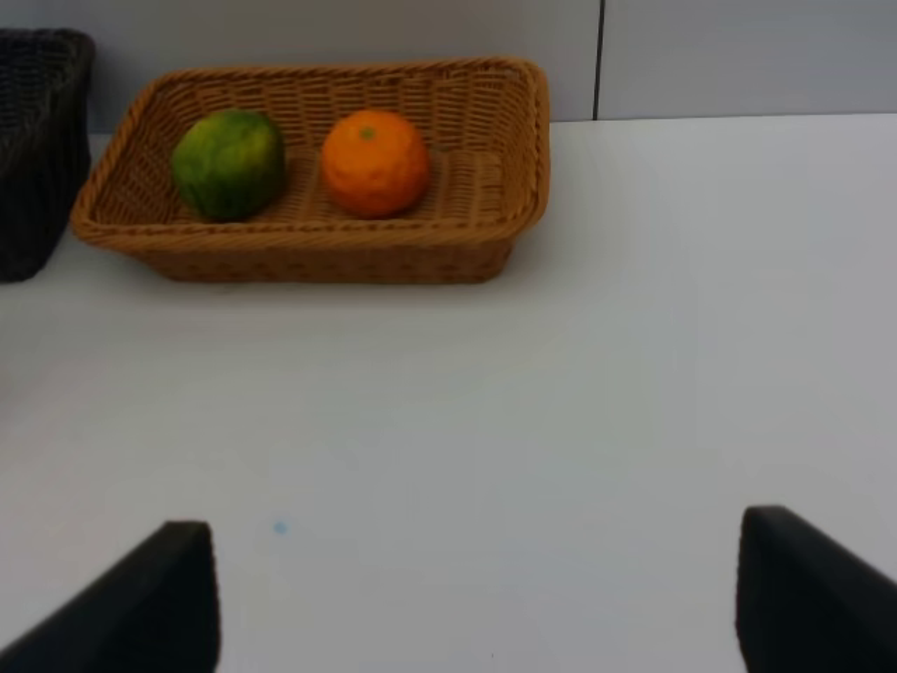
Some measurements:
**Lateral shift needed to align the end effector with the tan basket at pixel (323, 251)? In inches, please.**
left by 3.1 in

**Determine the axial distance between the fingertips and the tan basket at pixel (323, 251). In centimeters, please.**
approx. 39.7 cm

